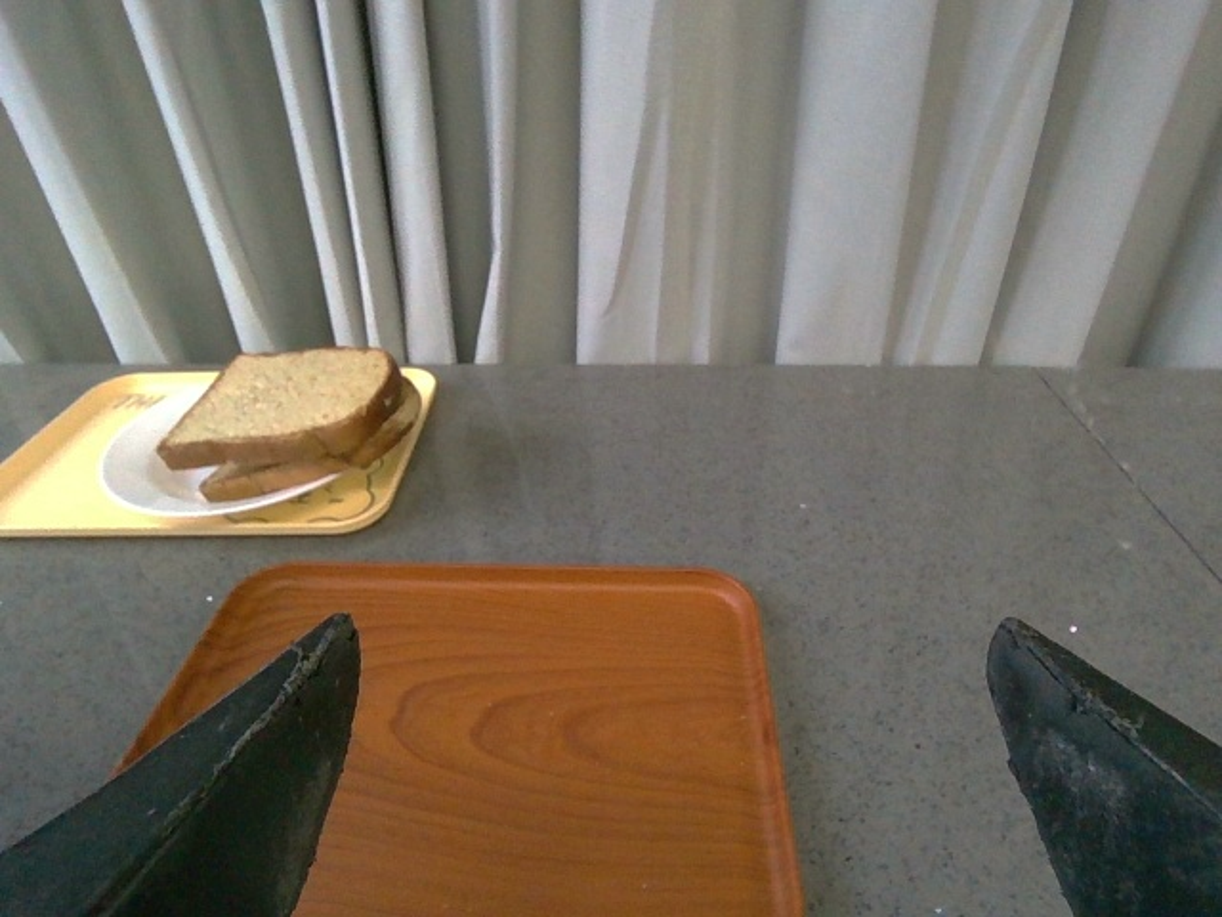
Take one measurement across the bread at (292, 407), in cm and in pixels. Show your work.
Real size ~ 14.4 cm
Opposite edges: (185, 415), (402, 399)
Apparent size = sqrt((402 - 185)**2 + (415 - 399)**2) = 218 px
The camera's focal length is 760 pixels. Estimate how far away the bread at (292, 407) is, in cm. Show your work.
Distance from the camera = focal length * real size / apparent size = 760 * 14.4 / 218 = 50.2 cm
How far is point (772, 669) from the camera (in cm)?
40.6
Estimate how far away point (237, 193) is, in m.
0.644
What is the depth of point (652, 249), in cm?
62.9
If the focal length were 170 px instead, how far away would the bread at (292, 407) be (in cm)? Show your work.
Distance from the camera = focal length * real size / apparent size = 170 * 14.4 / 218 = 11.2 cm
